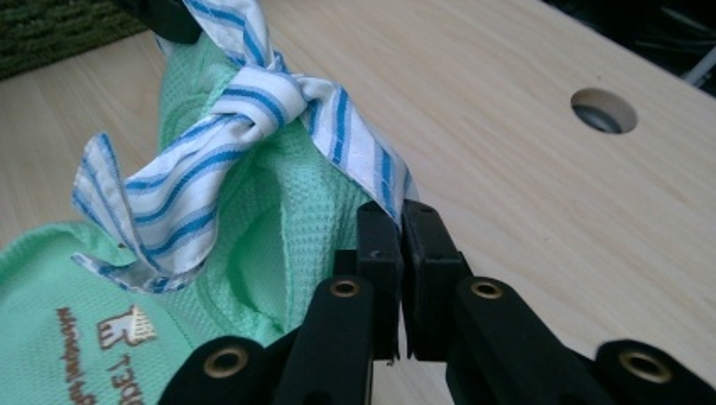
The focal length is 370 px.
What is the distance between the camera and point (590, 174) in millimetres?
243

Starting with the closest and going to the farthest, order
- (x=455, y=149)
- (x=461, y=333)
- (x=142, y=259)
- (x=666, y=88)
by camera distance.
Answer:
(x=461, y=333) < (x=142, y=259) < (x=455, y=149) < (x=666, y=88)

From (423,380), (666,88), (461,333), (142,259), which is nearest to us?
(461,333)

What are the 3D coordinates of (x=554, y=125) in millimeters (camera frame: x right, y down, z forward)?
(144, -57, 265)

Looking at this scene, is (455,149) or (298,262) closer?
(298,262)

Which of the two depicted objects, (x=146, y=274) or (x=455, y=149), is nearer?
(x=146, y=274)

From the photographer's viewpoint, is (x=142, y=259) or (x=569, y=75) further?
(x=569, y=75)

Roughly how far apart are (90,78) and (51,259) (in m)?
0.15

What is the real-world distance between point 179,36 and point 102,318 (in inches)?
6.09

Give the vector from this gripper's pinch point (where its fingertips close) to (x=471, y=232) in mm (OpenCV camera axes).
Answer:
(60, 9, 107)

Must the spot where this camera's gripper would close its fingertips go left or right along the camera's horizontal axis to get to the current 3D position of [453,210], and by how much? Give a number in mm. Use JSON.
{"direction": "right", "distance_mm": 51}

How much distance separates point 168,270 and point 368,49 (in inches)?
10.27

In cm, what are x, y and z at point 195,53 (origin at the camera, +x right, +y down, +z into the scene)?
(-5.1, -4.8, 11.5)

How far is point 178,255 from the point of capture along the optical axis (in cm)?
9.4

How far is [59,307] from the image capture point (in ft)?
0.62

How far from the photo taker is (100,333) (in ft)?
0.61

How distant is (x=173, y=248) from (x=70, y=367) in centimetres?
14.1

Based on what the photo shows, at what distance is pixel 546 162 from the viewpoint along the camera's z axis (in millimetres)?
247

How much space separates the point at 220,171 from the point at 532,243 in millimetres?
190

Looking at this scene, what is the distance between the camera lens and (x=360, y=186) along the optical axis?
98 mm

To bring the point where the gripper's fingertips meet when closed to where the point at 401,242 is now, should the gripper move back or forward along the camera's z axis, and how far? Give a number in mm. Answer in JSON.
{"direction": "back", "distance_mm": 22}

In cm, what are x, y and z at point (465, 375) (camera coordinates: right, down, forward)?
(2.0, 3.2, 6.9)

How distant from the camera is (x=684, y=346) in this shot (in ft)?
0.62

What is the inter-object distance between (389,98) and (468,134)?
64 mm

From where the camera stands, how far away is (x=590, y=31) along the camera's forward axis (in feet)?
1.06

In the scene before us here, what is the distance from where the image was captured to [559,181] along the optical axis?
0.24 metres

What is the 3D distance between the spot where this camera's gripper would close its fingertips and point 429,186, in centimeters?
13.0
